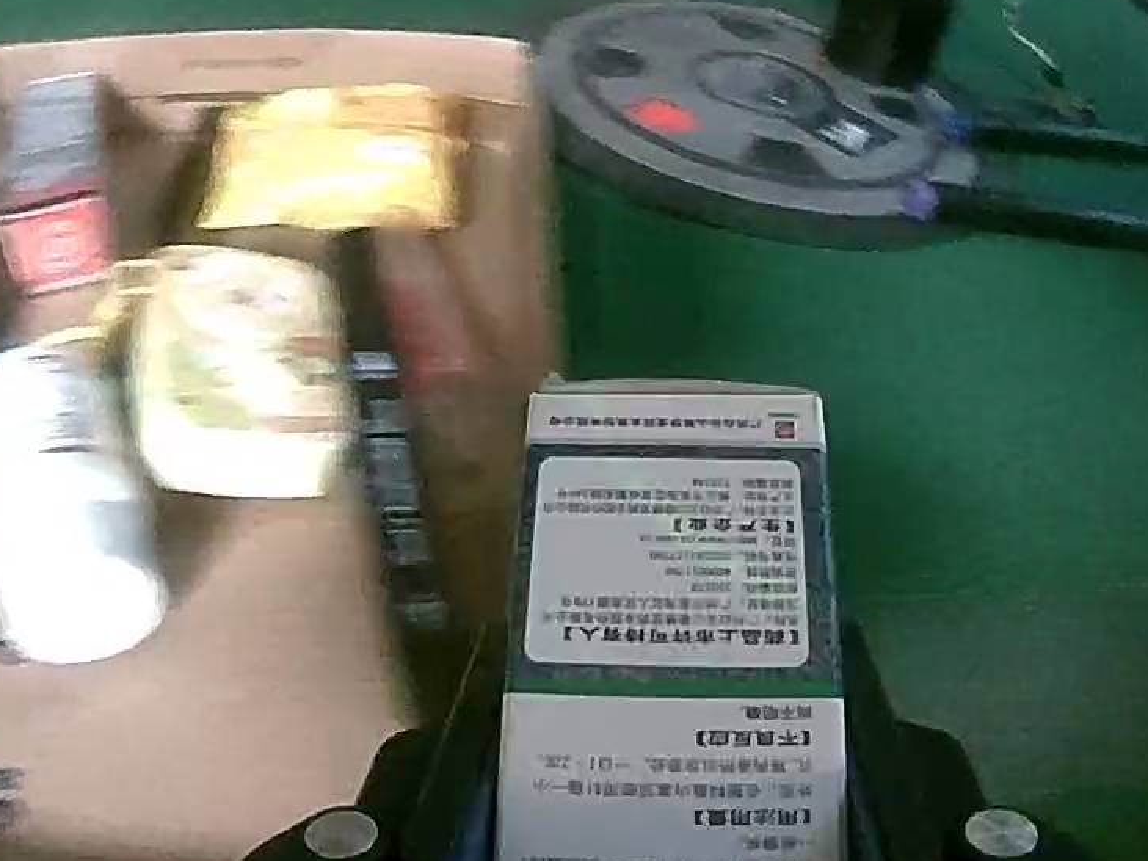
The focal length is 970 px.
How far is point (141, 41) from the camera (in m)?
0.272
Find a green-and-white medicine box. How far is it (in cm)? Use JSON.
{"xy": [673, 731], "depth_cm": 9.4}
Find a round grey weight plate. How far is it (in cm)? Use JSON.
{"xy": [736, 112], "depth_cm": 36.7}
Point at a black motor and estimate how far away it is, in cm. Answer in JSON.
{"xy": [893, 10], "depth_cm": 39.0}
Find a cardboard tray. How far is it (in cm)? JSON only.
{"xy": [156, 810], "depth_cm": 14.4}
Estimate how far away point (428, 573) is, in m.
0.169
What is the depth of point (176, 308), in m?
0.191
